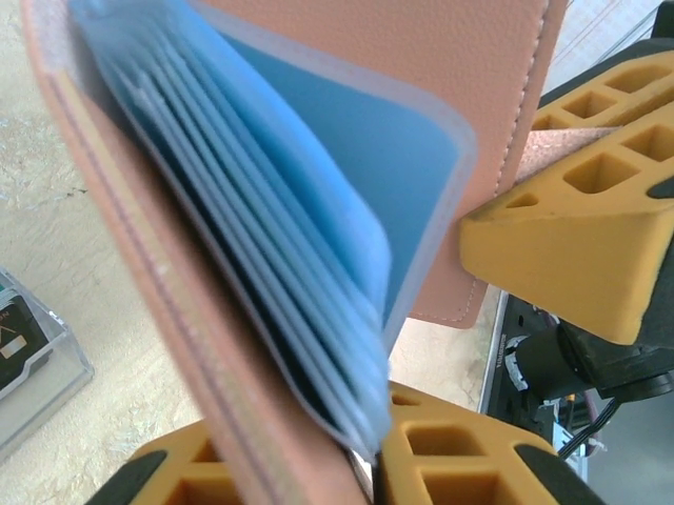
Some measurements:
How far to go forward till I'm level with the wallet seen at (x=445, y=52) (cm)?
0.8cm.
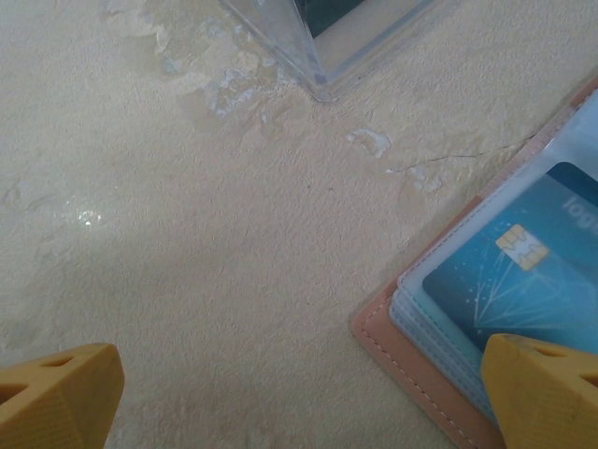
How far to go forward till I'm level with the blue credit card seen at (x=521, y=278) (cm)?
1.2cm.
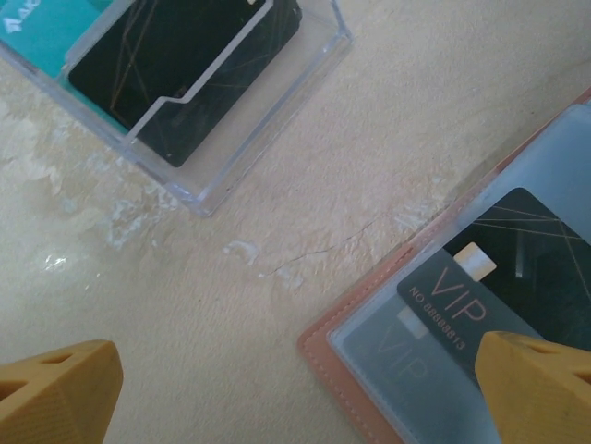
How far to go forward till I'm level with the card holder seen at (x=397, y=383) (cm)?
1.6cm.
